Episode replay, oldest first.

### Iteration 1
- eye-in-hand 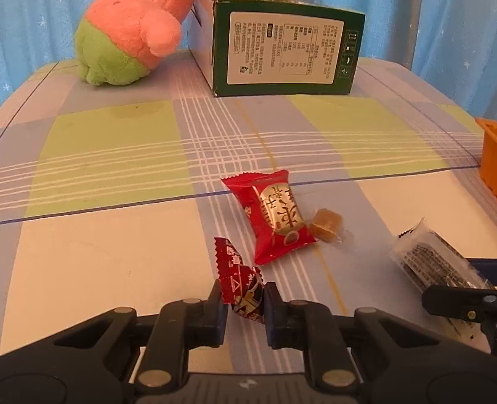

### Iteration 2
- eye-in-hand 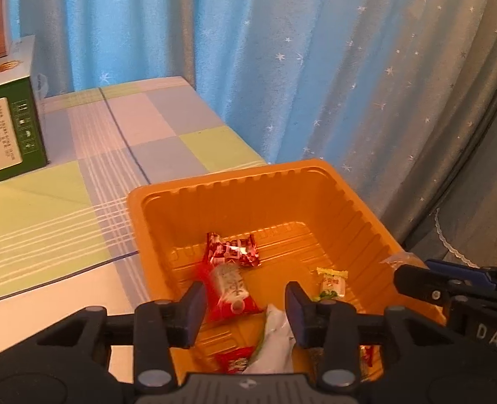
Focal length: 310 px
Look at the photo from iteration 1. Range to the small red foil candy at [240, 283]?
around 13.3 cm

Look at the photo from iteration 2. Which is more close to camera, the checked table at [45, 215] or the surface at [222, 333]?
the surface at [222, 333]

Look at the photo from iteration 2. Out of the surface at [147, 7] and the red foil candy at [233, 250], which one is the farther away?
the surface at [147, 7]

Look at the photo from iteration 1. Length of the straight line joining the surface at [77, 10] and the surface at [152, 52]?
around 48.1 cm

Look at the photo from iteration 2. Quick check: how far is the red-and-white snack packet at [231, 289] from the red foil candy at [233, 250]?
around 5.6 cm

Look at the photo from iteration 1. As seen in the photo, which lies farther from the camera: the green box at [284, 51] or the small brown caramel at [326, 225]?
the green box

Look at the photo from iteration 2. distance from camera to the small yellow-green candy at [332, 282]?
around 29.2 cm

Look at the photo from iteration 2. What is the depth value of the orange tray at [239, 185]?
around 30.4 cm

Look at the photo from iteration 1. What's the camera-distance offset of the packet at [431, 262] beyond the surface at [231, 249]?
around 3.1 cm

